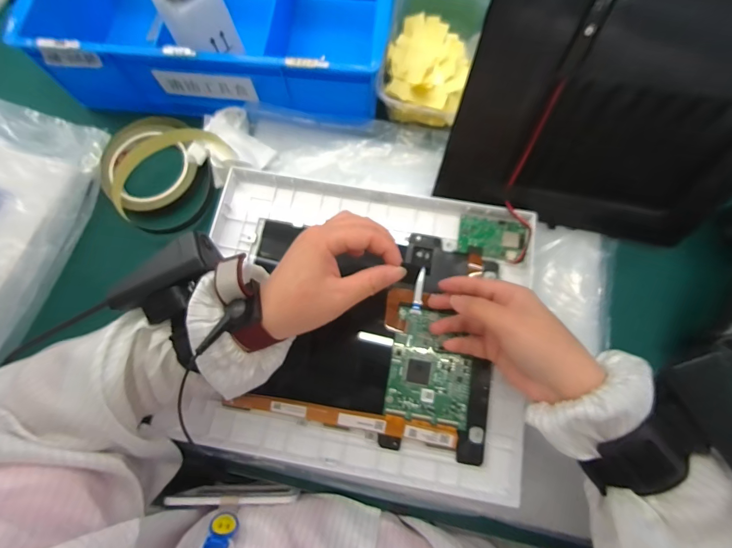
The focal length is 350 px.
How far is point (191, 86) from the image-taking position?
1.151 feet

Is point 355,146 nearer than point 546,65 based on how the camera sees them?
No

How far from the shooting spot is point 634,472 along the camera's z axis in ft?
0.68

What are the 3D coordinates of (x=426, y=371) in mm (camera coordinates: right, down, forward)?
(53, 85, 303)

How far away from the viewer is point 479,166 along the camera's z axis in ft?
0.99

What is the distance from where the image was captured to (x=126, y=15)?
42.5cm

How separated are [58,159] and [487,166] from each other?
14.88 inches

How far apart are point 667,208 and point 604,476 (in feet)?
0.77

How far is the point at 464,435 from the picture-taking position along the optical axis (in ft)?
0.95

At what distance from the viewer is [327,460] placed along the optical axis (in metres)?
0.29

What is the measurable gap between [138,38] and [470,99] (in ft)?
1.46

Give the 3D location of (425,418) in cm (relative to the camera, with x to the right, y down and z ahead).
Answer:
(5.0, 12.2, 29.3)

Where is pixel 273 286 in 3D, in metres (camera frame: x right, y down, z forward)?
(-0.058, 0.008, 0.219)

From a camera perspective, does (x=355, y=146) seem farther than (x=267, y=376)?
Yes

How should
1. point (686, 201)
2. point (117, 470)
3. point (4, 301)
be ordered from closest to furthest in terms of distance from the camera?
point (117, 470)
point (686, 201)
point (4, 301)

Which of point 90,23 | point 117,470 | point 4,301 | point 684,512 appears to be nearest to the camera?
point 684,512

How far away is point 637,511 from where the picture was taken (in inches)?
7.97

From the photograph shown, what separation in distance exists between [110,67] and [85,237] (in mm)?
170

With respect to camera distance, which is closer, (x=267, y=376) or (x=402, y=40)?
(x=267, y=376)

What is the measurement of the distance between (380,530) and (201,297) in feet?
0.73

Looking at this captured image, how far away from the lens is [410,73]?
36.5 cm

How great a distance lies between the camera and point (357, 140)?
0.37 metres

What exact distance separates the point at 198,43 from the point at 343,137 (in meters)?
0.16
